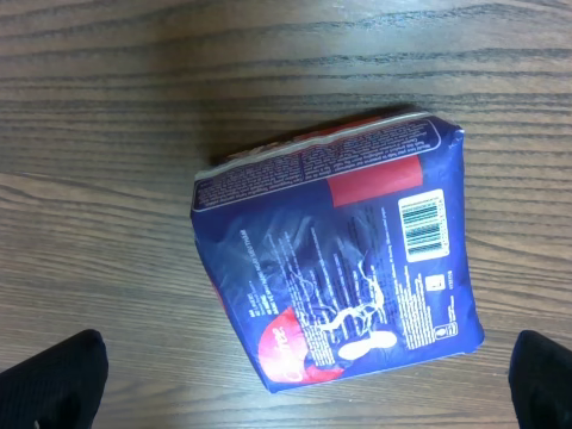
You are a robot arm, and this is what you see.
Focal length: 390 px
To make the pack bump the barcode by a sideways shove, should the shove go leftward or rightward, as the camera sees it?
rightward
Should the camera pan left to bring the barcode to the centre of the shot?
no
